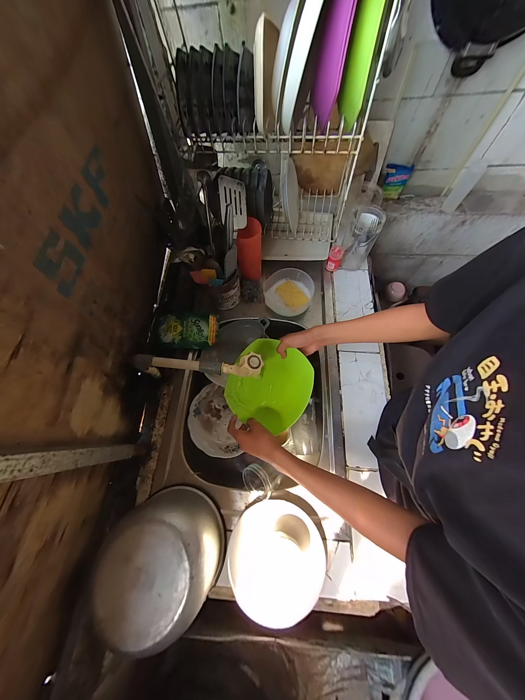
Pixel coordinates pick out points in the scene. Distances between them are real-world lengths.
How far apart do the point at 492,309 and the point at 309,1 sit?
0.54 meters

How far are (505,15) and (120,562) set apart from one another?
1331 mm

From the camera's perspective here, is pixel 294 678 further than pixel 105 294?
Yes

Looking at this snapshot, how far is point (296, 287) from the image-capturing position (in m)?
0.70

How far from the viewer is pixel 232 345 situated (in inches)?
27.71

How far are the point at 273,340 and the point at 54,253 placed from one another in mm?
436

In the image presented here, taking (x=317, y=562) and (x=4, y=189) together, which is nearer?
(x=4, y=189)

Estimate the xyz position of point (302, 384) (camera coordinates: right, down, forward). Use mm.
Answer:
(99, 84, 549)

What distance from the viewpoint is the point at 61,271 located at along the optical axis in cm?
34.8

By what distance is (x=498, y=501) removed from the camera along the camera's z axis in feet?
0.57

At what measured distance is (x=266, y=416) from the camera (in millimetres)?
549

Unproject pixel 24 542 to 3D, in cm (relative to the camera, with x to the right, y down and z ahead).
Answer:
(-35.2, 28.5, 32.7)

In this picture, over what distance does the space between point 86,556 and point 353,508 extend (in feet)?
1.82

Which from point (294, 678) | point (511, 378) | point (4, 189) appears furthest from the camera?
point (294, 678)

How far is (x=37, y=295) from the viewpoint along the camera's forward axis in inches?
12.13

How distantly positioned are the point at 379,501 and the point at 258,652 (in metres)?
0.59

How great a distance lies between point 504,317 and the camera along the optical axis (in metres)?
0.23

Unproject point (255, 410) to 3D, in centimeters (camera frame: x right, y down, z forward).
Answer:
(-1.8, 15.4, 56.2)

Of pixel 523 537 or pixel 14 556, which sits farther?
pixel 14 556

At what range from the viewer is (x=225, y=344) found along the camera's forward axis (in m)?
0.70

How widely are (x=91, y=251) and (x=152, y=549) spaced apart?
54.9 cm

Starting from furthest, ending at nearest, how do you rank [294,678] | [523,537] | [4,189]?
[294,678] → [4,189] → [523,537]

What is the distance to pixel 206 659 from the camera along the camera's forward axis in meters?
0.53
